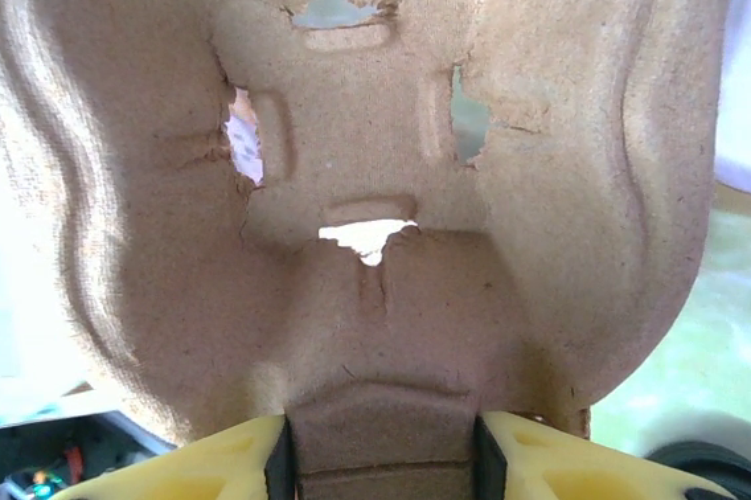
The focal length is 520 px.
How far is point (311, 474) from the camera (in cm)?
8.6
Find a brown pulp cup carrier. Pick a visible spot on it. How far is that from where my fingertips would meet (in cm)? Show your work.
Where the fingertips would meet: at (384, 438), depth ≈ 9.3 cm
Brown pulp cup carrier: at (372, 143), depth ≈ 10.3 cm
Ahead = object depth - fingertip depth = 10.3 - 9.3 = 1.0 cm
Right of the fingertips ≈ -0.2 cm
Down from the fingertips ≈ -5.5 cm
Straight-line distance = √(ahead² + right² + down²) = √(1.0² + (-0.2)² + (-5.5)²) = 5.6 cm
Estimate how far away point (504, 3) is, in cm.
8.5
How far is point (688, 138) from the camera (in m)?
0.075
